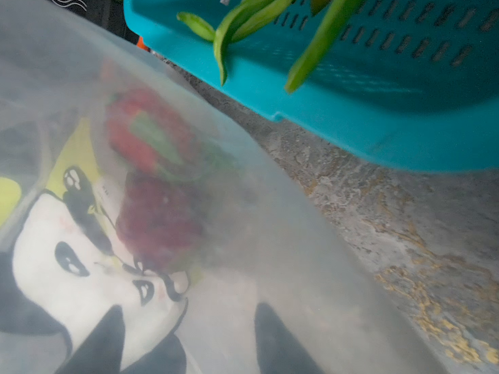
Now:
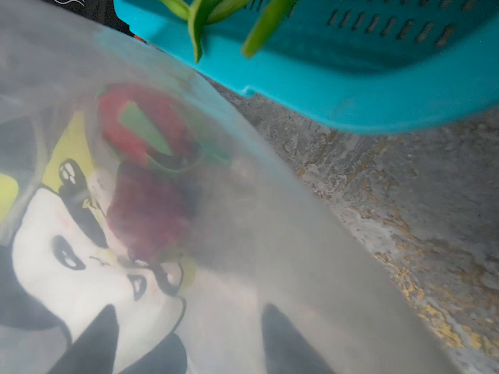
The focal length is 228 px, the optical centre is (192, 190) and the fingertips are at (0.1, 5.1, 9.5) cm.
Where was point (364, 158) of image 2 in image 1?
[378, 173]
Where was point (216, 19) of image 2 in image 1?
[237, 39]
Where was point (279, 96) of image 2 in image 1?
[313, 126]
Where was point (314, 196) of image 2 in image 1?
[325, 212]
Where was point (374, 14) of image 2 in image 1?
[389, 30]
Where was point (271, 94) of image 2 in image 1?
[303, 122]
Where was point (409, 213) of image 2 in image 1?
[425, 228]
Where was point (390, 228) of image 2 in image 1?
[405, 243]
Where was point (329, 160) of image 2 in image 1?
[343, 173]
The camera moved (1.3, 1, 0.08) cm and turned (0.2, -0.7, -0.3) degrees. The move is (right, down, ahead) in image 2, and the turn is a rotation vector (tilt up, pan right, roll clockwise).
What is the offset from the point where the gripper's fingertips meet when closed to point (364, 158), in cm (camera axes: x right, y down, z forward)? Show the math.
In image 1: (378, 173)
Lens distortion: small
Without the rotation = (378, 173) rotated by (-0.2, 0.7, 0.3) degrees = (383, 175)
Parallax in x = 383 - 364 = 19 px
Pixels from centre = 383 - 192 = 191 px
Depth = (focal length * move right - pixels from centre * move ahead) / parallax = (228 * 1.3 - 191 * 0.08) / 19 = (296.4 - 15.28) / 19 = 281.12 / 19 = 14.8 cm
Right of the camera ≈ 11.2 cm
Down from the camera ≈ -1.9 cm
Offset = (right, down, depth) - fingertips = (11.2, -1.9, 14.8) - (0.1, 5.1, 9.5) = (11.1, -7.0, 5.3) cm
If I closed now, would that point be between the fingertips? no
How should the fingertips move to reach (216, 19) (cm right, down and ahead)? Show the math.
In image 1: (237, 39)
Lens distortion: small
Without the rotation = (237, 39) rotated by (-0.2, 0.7, 0.3) degrees = (241, 40)
Parallax in x = 241 - 216 = 25 px
Pixels from centre = 241 - 192 = 49 px
Depth = (focal length * move right - pixels from centre * move ahead) / parallax = (228 * 1.3 - 49 * 0.08) / 25 = (296.4 - 3.92) / 25 = 292.48 / 25 = 11.7 cm
Right of the camera ≈ 1.2 cm
Down from the camera ≈ -8.2 cm
Offset = (right, down, depth) - fingertips = (1.2, -8.2, 11.7) - (0.1, 5.1, 9.5) = (1.1, -13.3, 2.2) cm
If I closed now, would that point be between the fingertips? no
